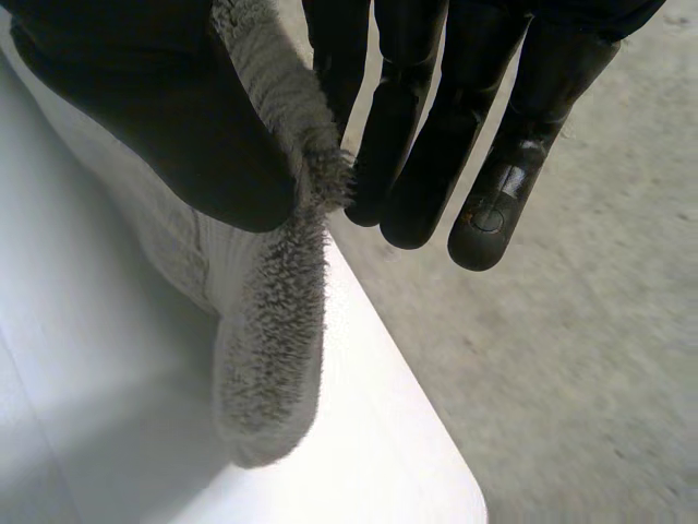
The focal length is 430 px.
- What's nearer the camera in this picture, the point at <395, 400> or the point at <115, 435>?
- The point at <115, 435>
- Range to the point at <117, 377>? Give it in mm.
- 308 mm
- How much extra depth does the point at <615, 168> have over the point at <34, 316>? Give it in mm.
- 294 mm
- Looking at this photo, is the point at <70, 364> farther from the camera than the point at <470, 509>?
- No
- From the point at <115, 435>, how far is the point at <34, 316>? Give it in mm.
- 98 mm
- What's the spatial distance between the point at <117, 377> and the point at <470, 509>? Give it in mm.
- 549 mm
